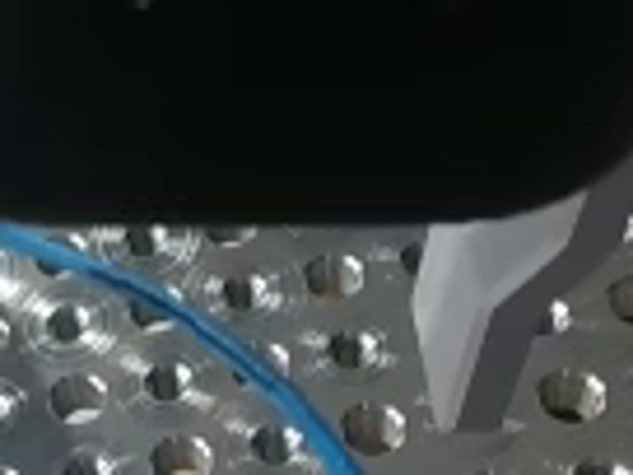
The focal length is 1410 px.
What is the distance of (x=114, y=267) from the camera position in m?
0.23

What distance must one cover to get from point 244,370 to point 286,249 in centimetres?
2.4

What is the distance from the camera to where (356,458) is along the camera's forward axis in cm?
20.5

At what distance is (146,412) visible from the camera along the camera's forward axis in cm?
21.2

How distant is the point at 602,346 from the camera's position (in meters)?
0.22

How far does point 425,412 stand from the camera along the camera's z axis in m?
0.21

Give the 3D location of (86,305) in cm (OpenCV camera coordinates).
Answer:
(-3.7, 1.1, 22.5)

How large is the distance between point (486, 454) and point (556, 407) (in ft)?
0.05

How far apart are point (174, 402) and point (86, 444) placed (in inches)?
0.59

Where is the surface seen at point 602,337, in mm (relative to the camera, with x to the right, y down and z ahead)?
(41, 15, 217)

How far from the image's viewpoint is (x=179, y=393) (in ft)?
0.71

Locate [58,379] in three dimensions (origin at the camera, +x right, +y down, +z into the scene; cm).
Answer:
(-4.0, 2.2, 21.6)

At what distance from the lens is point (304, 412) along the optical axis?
0.21 meters

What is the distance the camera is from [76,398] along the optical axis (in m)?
0.21

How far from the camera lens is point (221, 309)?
223 millimetres

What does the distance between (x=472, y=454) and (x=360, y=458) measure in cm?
1.6
